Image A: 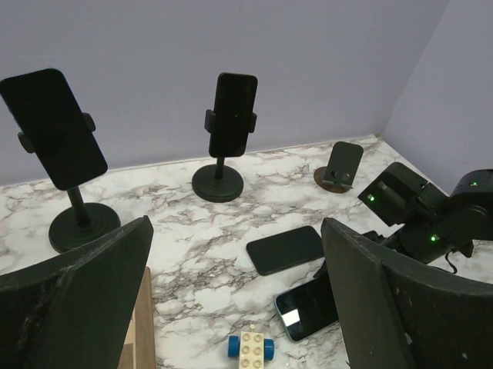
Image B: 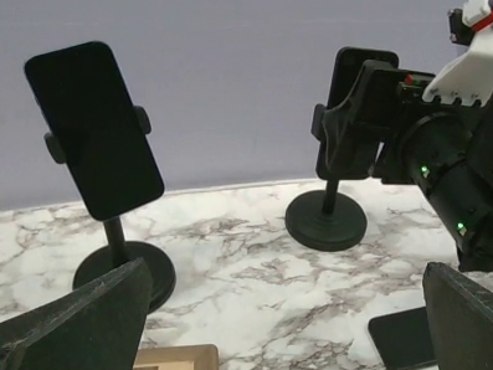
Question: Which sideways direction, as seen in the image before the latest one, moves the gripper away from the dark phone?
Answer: right

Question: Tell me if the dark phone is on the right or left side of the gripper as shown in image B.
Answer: right

